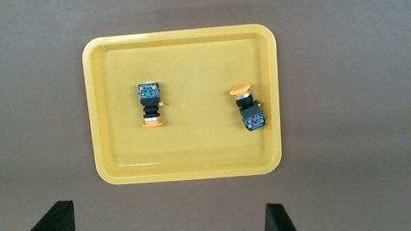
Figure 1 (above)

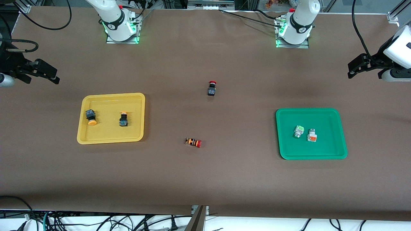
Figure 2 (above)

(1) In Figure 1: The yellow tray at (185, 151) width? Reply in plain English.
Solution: Width-wise, the yellow tray at (185, 151) comes in at 33.5 cm.
